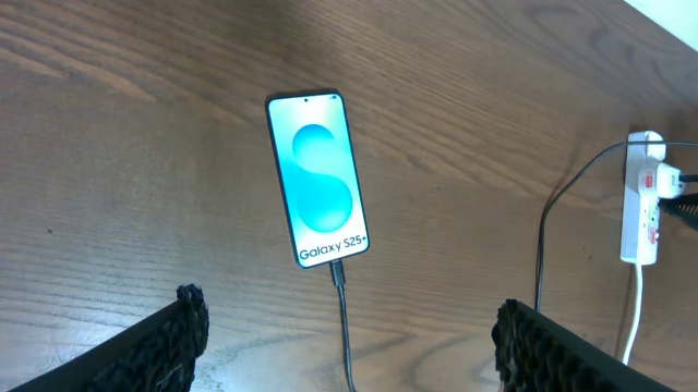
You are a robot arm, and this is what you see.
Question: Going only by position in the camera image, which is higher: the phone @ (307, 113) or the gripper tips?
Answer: the phone @ (307, 113)

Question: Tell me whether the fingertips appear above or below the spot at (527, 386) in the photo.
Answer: above

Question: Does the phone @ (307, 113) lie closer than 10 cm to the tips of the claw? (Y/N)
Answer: N

